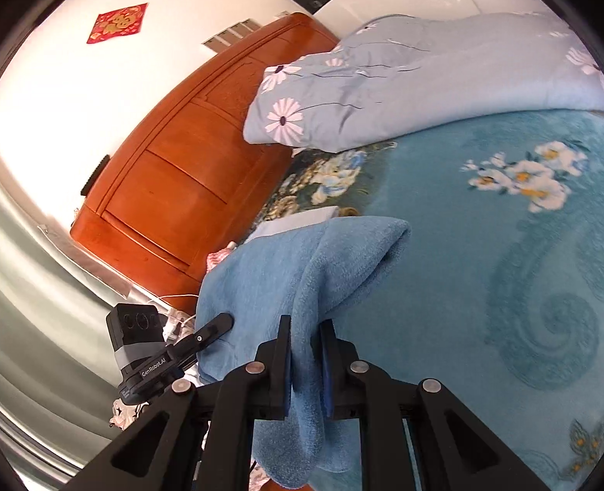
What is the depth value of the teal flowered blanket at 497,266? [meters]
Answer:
0.203 m
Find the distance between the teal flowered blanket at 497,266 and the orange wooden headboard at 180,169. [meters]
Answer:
0.884 m
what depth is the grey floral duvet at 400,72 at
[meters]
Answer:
0.549 m
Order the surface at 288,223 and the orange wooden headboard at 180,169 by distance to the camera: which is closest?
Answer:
the surface at 288,223
